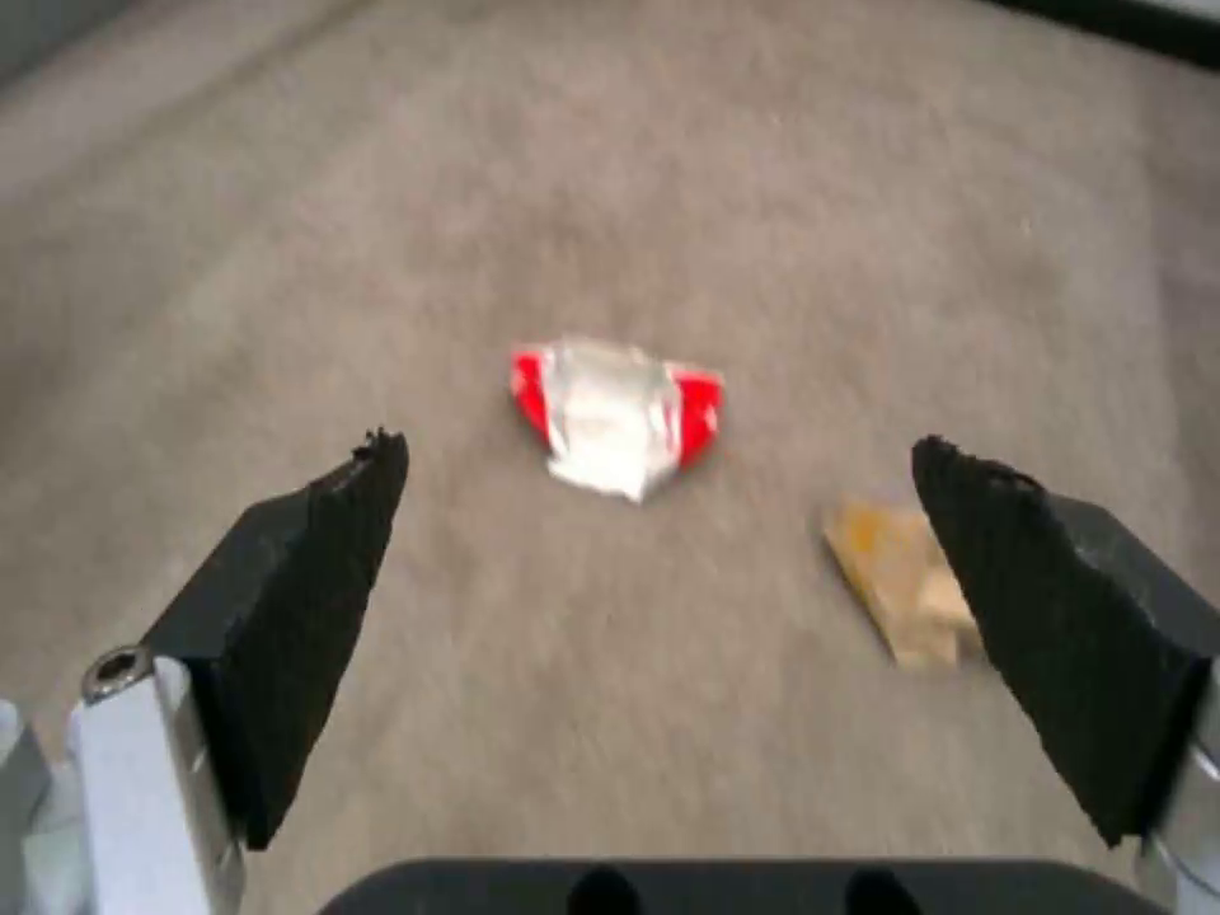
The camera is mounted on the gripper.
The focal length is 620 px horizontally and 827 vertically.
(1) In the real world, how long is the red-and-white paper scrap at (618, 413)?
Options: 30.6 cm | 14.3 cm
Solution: 14.3 cm
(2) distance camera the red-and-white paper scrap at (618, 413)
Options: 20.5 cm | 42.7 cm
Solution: 42.7 cm
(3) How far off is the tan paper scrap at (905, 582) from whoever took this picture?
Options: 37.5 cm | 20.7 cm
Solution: 37.5 cm
